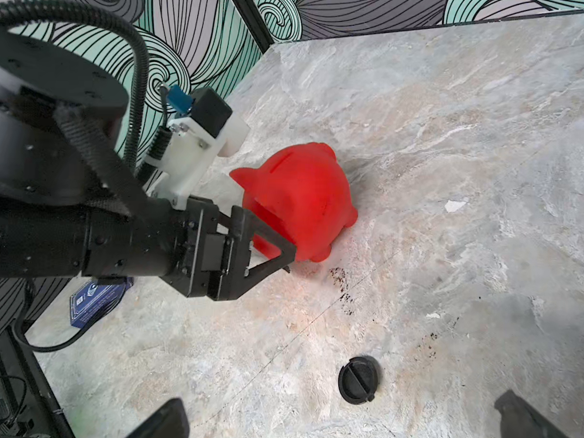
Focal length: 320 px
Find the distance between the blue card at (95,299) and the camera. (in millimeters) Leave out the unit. 497
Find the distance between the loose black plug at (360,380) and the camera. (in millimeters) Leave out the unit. 264
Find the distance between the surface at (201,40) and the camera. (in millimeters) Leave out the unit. 736
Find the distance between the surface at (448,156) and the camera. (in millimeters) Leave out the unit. 356
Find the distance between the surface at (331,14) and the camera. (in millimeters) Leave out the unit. 646
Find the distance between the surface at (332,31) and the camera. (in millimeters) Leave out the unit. 671
